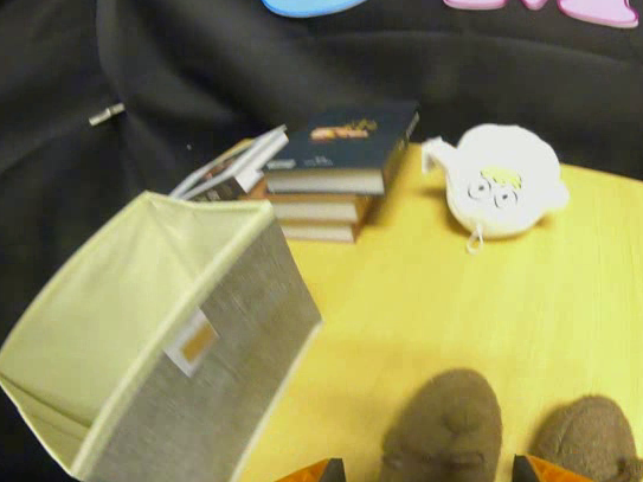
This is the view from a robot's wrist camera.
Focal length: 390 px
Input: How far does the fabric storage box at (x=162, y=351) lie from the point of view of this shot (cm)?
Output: 22.6 centimeters from the camera.
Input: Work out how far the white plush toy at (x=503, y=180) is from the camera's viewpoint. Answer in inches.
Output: About 16.1 inches.
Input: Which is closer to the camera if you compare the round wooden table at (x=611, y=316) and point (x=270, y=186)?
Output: The round wooden table at (x=611, y=316) is closest.
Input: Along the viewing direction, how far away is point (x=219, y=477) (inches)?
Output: It's 10.7 inches away.
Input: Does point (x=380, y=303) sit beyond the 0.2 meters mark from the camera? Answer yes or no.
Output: yes
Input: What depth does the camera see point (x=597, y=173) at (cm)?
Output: Approximately 55.2 centimeters.
